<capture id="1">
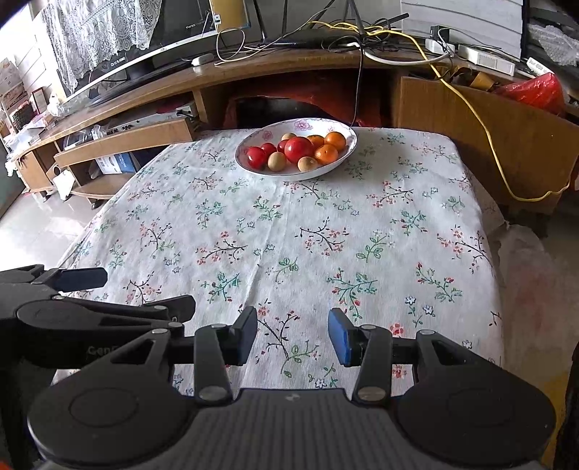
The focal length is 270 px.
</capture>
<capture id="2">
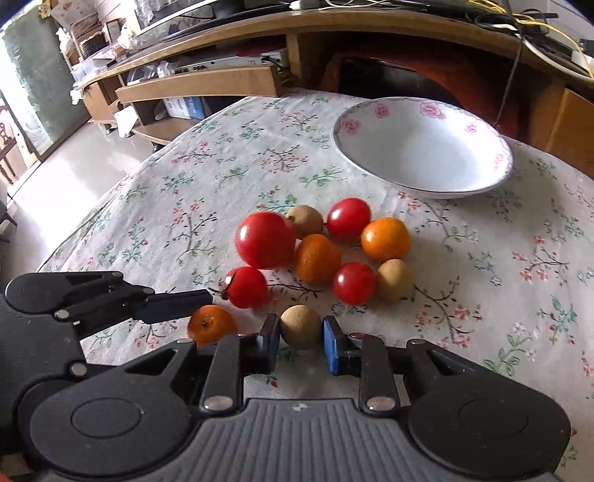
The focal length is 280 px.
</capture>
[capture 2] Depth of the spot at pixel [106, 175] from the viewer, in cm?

119.2

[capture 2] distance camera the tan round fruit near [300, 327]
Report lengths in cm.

13.0

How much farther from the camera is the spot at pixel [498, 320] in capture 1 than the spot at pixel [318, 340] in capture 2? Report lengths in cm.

4.5

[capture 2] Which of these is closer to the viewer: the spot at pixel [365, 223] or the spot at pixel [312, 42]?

spot at pixel [365, 223]

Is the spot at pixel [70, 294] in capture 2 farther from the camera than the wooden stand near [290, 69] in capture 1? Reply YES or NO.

NO.

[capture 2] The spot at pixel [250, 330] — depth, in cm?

18.0

